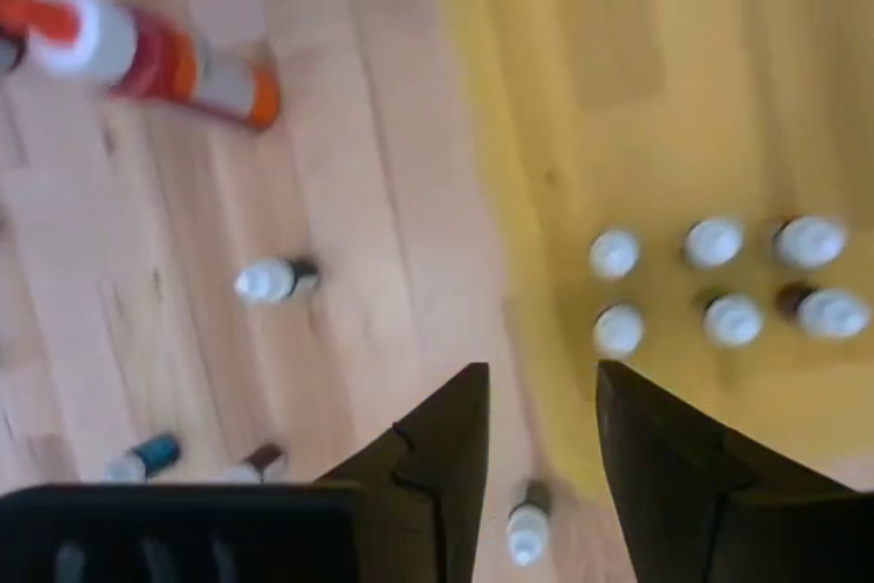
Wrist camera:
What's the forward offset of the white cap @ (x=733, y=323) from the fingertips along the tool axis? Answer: about 8.1 centimetres
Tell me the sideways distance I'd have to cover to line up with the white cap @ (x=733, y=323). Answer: right: 7.6 centimetres
